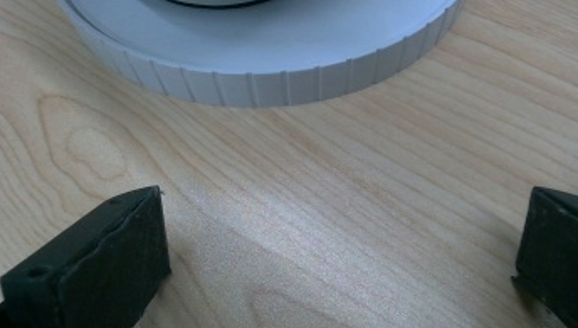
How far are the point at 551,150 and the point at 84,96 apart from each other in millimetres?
151

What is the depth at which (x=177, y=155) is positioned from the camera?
11.4 cm

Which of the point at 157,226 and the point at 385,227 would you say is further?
the point at 385,227

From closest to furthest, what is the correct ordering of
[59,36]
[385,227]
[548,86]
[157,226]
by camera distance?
[157,226] → [385,227] → [548,86] → [59,36]

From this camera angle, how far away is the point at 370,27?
118mm

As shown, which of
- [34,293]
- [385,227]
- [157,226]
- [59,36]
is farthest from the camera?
[59,36]

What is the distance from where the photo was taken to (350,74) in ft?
0.375

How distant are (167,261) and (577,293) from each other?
0.091m

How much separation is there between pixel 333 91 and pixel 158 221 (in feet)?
0.222

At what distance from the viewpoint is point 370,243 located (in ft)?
0.317

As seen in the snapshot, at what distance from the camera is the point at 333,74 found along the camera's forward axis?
112 mm

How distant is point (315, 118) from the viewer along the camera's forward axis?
117mm

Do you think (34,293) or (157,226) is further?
(157,226)

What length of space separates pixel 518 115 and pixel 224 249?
0.329 feet

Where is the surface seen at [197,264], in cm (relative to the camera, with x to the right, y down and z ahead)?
(-2.4, 2.7, 9.7)

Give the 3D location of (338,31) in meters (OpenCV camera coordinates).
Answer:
(0.016, -0.043, 0.118)

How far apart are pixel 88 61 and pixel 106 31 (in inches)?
0.68

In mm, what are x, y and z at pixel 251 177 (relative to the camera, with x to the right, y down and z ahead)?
(-11, 4, 109)

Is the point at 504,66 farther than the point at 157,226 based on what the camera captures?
Yes

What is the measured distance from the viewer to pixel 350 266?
0.308 ft

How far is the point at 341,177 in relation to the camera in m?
0.107

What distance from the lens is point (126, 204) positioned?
2.86 inches

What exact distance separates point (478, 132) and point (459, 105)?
0.011 meters
